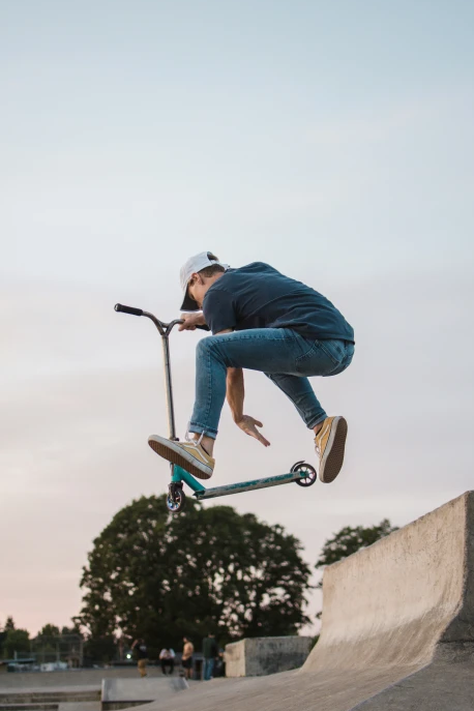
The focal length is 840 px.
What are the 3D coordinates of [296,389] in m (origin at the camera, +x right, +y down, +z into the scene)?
(0.52, 0.30, 7.37)

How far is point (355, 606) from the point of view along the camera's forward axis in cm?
1003

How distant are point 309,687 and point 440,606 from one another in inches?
72.7

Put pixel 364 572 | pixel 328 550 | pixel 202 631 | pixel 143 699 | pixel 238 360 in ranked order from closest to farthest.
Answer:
pixel 238 360 → pixel 364 572 → pixel 143 699 → pixel 202 631 → pixel 328 550

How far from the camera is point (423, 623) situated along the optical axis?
7.10m

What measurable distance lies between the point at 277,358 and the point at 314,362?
0.95ft

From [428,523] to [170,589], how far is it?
59549 millimetres

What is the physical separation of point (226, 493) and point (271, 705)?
7.54 ft

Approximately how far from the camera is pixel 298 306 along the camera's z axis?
656 cm

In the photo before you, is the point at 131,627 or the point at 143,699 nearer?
the point at 143,699

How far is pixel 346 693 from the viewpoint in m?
6.51

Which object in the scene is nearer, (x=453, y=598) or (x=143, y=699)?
(x=453, y=598)

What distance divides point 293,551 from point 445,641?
6656 cm

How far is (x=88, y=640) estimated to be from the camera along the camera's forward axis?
210 ft

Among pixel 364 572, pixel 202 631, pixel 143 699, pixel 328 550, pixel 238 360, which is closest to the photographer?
pixel 238 360

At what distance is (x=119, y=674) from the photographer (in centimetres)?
4386

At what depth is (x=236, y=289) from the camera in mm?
6650

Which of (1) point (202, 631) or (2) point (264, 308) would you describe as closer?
(2) point (264, 308)

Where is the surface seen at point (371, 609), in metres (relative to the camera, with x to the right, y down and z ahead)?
(1.50, 2.83, 9.31)

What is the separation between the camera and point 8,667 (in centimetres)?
5232

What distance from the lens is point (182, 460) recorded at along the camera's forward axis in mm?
6434

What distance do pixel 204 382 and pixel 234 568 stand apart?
63.7m

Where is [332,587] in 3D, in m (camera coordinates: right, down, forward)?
(1.33, 3.21, 11.56)
